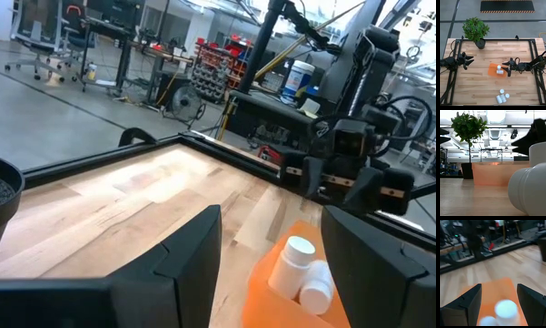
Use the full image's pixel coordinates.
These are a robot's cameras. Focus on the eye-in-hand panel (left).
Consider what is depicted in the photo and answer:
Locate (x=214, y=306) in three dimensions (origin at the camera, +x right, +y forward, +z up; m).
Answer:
(-0.003, 0.339, -0.164)

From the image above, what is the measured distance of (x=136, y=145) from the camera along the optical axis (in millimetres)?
731

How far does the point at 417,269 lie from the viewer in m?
0.06

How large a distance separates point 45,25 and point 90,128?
9.308ft

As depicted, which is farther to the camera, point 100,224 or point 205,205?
point 205,205

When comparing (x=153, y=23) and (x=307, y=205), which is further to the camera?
(x=153, y=23)

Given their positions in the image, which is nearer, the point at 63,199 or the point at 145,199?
the point at 63,199

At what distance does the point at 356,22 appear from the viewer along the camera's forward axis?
1.00 meters

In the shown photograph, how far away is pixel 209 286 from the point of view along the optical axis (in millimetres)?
86

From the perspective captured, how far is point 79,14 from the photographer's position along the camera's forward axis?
439.8cm

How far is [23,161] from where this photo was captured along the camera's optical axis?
225.1cm

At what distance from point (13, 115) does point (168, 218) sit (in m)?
3.16

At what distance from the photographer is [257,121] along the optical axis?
131.1 cm

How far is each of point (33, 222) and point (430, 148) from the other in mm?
5165

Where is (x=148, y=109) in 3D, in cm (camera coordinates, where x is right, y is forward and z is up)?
(-102.3, 451.4, 80.5)

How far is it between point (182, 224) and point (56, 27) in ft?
17.85

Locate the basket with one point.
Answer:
[280, 300]

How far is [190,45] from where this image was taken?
4755mm
